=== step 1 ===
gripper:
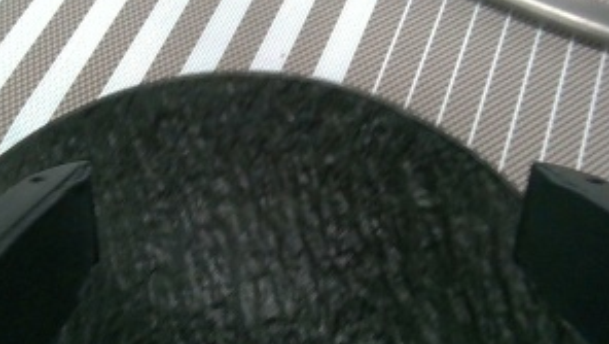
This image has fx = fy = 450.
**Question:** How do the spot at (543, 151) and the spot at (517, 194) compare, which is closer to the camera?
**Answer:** the spot at (517, 194)

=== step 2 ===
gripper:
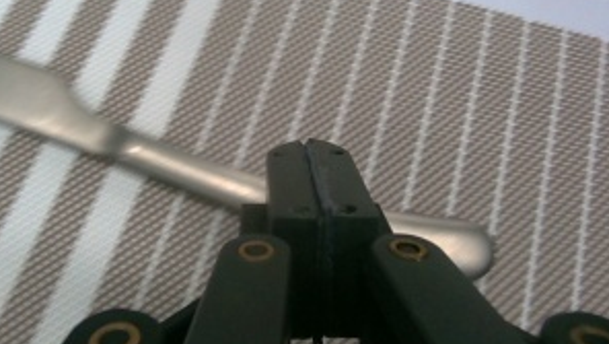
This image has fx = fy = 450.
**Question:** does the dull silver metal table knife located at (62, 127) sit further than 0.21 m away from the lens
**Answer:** no

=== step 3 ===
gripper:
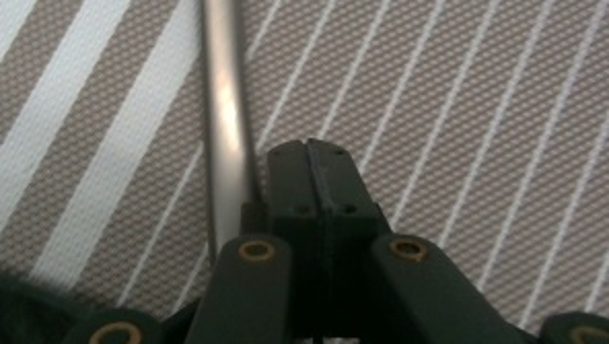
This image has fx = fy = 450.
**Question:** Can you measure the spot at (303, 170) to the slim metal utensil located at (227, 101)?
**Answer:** 0.033 m

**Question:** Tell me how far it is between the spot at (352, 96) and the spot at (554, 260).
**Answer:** 0.064 m

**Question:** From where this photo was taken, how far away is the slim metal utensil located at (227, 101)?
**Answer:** 0.108 m

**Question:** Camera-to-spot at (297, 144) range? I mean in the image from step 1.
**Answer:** 0.137 m

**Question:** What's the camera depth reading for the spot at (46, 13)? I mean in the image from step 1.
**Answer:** 0.161 m

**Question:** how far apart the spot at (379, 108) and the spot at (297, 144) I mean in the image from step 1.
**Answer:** 0.028 m

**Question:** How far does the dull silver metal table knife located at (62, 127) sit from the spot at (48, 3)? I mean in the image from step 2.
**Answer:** 0.047 m

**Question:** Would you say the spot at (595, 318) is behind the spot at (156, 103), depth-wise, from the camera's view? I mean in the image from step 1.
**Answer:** no

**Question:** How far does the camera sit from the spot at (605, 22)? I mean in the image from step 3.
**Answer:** 0.122 m

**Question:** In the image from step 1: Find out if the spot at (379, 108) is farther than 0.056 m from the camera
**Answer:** yes

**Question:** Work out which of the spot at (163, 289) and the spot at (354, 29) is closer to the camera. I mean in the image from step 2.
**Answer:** the spot at (163, 289)

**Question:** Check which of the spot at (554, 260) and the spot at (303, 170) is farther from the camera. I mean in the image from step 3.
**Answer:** the spot at (554, 260)

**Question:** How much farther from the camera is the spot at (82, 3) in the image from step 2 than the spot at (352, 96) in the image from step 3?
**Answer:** 0.029 m

